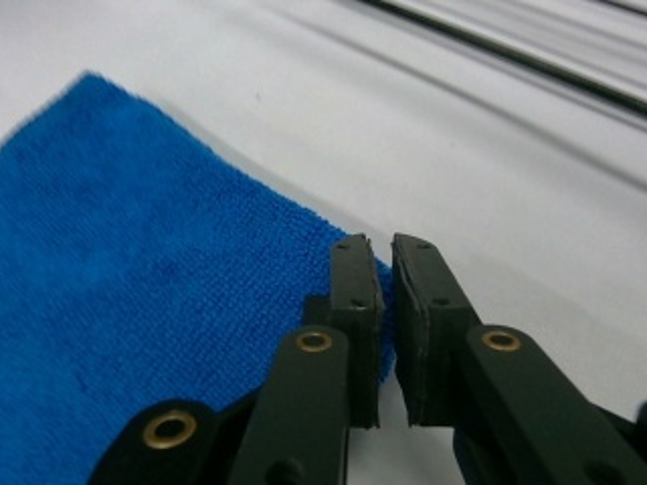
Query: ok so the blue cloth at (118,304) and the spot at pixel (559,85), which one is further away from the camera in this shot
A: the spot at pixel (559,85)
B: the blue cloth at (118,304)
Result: A
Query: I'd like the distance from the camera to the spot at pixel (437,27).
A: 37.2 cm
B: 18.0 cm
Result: B
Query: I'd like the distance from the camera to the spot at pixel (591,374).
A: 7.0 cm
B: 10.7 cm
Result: B
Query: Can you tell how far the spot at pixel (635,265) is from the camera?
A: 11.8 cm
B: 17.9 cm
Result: A
